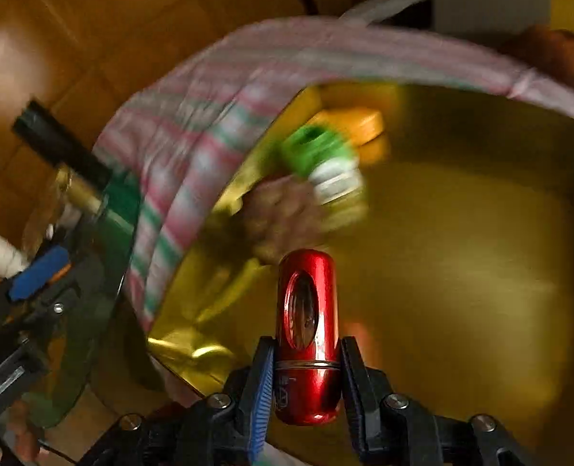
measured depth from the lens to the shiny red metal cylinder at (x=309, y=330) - 10.9 cm
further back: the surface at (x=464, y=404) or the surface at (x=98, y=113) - the surface at (x=98, y=113)
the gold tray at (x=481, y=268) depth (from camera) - 16.5 cm
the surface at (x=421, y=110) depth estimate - 23.5 cm
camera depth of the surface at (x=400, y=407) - 6.9 cm
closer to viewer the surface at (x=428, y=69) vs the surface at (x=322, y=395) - the surface at (x=322, y=395)
